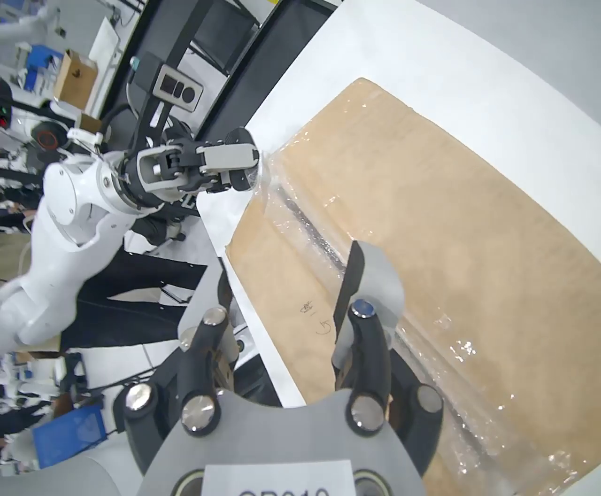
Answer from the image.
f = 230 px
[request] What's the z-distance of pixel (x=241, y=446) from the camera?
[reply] 52mm.
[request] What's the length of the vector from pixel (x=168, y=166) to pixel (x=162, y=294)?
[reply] 950mm.
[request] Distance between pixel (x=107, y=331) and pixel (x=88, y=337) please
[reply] 50mm.
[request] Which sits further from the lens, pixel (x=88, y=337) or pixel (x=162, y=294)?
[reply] Pixel (x=162, y=294).
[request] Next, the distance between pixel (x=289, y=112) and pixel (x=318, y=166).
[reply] 321mm.
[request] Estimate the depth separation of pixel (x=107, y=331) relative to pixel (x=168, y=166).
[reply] 443mm.
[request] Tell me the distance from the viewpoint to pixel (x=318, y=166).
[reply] 209mm.
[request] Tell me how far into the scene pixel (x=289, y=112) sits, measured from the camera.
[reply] 455mm.
